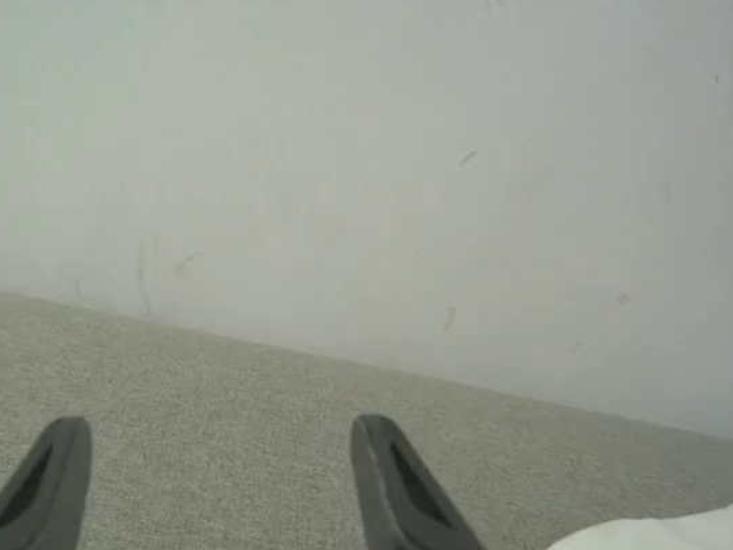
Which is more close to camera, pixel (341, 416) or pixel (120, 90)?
pixel (341, 416)
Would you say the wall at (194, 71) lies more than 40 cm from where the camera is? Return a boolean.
true
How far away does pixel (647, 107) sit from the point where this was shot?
52.3 cm
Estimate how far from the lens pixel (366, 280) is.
56.8 cm
